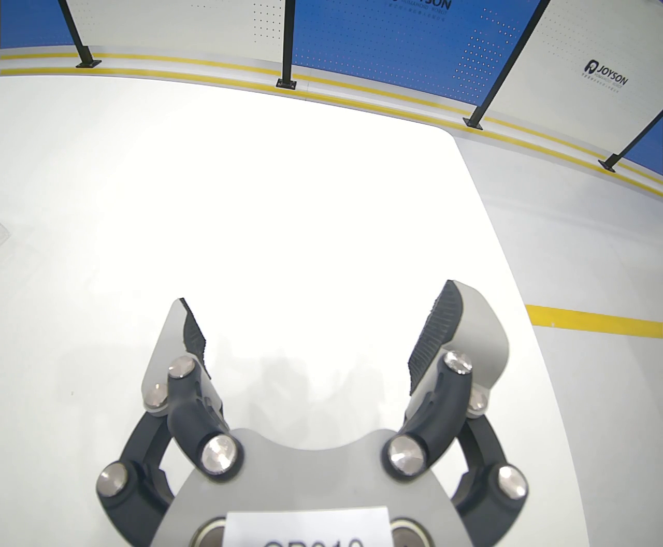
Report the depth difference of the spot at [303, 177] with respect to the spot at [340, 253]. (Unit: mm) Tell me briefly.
by 54 mm
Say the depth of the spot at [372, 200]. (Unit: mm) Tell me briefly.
Estimated at 297 mm.
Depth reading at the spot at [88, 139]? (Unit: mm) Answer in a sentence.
It's 286 mm away.
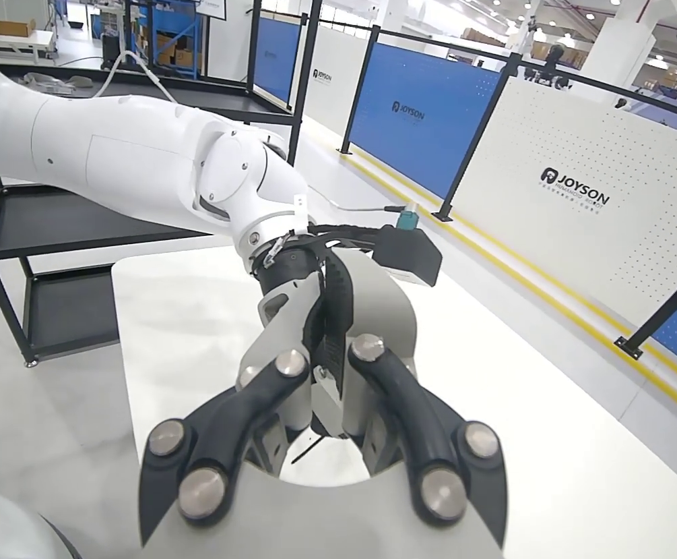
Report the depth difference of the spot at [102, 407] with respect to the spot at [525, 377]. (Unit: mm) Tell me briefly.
by 396 mm
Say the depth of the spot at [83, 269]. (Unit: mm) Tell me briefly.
Estimated at 1156 mm.
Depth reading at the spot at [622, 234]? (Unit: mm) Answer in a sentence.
It's 1513 mm away.
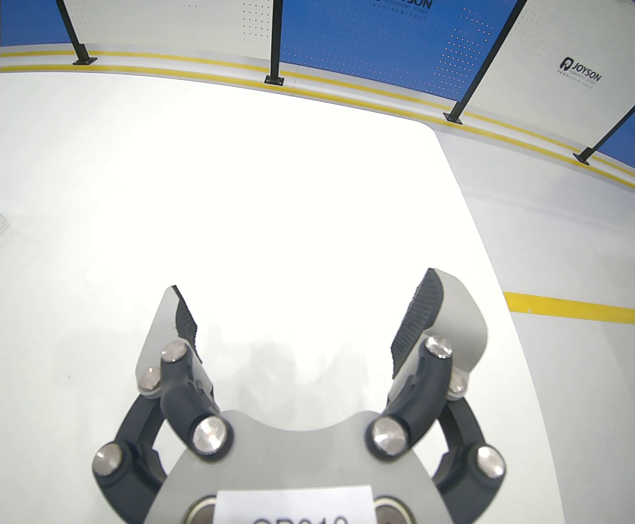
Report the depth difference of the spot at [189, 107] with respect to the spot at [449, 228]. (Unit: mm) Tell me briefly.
by 58 mm
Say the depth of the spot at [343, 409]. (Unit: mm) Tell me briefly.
Estimated at 170 mm.
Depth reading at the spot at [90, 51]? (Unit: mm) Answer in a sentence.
It's 1411 mm away.
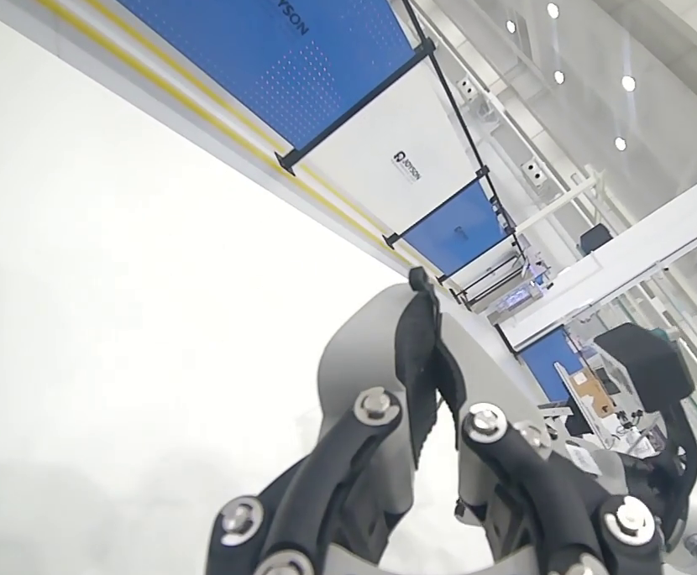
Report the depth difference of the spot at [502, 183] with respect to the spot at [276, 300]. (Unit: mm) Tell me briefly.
by 5878 mm
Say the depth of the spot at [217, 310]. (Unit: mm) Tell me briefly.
Estimated at 339 mm.
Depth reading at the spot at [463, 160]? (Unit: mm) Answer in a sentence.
It's 3181 mm away.
